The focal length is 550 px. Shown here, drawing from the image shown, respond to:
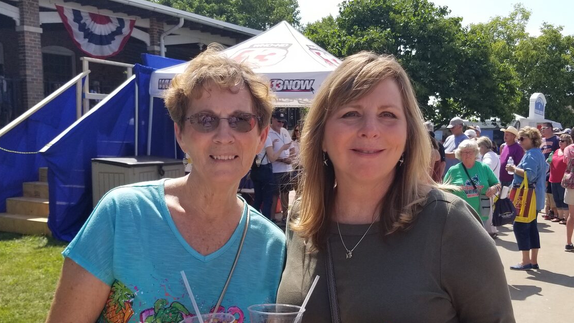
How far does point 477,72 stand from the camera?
26303 mm

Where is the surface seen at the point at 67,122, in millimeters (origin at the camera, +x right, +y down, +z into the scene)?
(-4026, -710, 10550)

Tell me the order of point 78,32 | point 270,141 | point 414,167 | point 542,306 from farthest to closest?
point 78,32, point 270,141, point 542,306, point 414,167

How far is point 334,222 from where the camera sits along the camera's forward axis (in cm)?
186

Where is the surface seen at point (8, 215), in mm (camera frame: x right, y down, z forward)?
(-4449, 880, 9190)

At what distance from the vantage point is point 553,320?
5.37 metres

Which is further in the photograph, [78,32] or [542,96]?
[542,96]

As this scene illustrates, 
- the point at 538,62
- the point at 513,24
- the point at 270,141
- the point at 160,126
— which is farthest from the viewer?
the point at 513,24

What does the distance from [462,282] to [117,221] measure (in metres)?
1.06

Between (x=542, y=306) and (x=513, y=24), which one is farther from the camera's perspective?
(x=513, y=24)

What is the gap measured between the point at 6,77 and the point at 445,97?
19.1 meters

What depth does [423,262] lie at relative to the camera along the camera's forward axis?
1.58 metres

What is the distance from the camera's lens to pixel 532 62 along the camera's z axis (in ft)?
142

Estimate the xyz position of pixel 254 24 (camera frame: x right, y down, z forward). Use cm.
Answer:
(-304, -1327, 5489)

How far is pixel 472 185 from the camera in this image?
646 cm

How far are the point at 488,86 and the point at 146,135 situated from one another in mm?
20413

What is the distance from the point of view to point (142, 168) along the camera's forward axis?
8650 millimetres

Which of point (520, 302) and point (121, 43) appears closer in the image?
point (520, 302)

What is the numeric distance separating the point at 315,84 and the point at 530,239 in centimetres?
376

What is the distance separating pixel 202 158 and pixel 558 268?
7.03 metres

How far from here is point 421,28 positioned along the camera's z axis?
85.1 ft

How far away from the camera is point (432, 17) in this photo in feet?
86.2

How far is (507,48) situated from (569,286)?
151 ft
